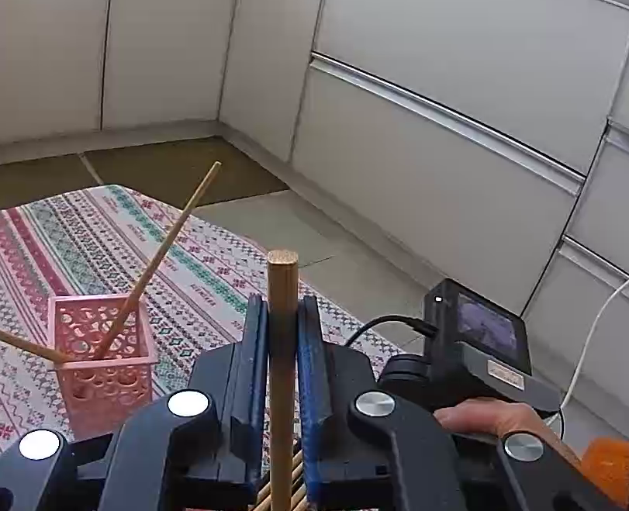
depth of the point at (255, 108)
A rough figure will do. 1.34 meters.
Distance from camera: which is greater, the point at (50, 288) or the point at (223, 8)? The point at (223, 8).
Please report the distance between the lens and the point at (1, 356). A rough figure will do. 0.37 meters.
